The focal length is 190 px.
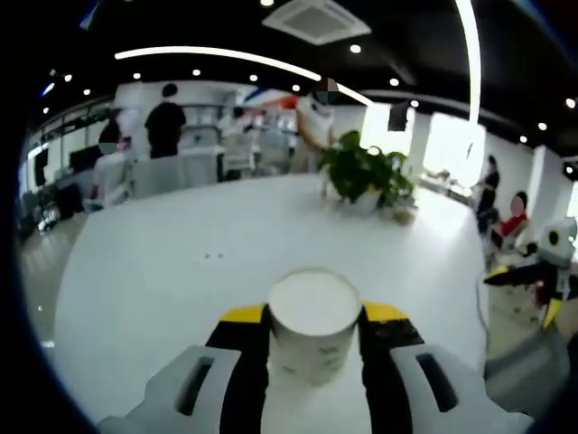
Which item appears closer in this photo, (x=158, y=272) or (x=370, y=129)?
(x=158, y=272)

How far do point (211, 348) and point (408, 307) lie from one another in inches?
14.58

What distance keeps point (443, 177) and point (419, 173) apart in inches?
46.19

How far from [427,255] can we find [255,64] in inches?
215.11

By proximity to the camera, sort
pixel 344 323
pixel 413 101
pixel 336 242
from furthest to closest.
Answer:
pixel 413 101, pixel 336 242, pixel 344 323

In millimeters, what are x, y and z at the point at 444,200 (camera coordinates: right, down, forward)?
(1187, -195, 1374)

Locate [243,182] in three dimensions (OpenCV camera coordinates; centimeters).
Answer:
(-35.2, -21.6, 97.4)

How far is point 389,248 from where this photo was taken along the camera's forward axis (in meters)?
0.527

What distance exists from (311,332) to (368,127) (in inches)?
236.19

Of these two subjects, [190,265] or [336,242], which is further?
[336,242]

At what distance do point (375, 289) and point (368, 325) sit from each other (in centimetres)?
31.6

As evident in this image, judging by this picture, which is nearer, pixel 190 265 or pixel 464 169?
pixel 190 265

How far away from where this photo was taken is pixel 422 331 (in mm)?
262

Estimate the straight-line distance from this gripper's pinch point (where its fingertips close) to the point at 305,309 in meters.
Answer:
0.033

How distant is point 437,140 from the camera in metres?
3.784

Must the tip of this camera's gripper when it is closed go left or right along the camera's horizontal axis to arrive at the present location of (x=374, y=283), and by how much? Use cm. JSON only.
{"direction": "right", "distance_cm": 14.2}

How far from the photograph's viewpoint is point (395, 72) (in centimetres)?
278.5

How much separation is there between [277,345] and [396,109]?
238.9 cm

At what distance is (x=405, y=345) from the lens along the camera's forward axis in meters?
0.060

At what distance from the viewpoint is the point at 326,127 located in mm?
1519

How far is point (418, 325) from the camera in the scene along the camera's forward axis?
0.277 metres

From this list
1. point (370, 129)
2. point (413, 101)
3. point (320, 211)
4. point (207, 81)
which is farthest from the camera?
point (370, 129)

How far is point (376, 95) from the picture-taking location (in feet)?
13.504

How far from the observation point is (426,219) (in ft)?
2.687

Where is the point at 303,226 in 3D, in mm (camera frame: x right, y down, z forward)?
(-16, 12, 588)

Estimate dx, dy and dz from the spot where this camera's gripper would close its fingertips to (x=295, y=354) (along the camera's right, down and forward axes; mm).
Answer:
(-5, 23, -35)

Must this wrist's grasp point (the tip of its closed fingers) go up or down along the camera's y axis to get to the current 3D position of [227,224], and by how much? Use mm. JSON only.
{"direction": "up", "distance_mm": 44}
